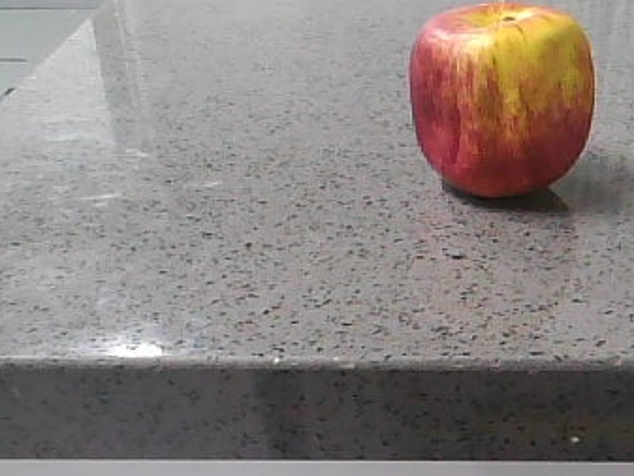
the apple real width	70 mm
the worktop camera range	348 mm
